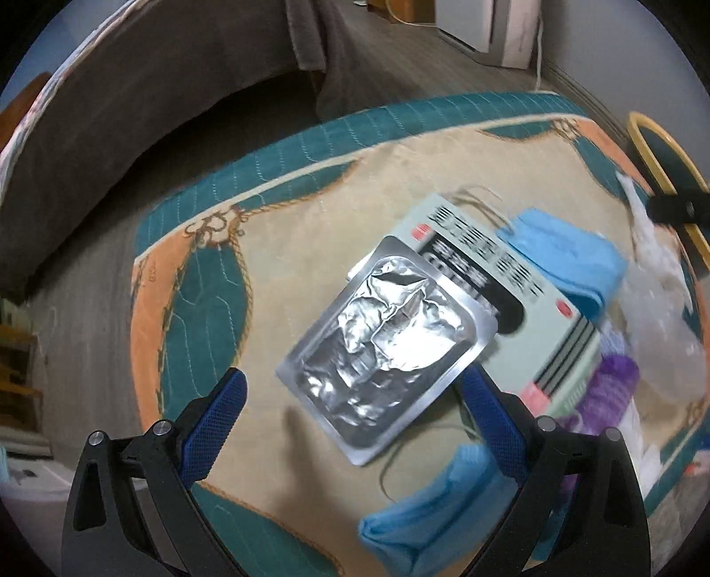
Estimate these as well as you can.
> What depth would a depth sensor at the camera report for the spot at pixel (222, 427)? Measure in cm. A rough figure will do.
I'd say 8 cm.
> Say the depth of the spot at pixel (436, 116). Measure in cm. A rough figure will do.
18 cm.
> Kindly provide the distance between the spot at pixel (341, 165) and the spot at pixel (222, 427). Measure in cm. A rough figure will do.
17 cm
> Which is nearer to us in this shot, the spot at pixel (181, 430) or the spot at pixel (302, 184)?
The spot at pixel (181, 430) is in front.
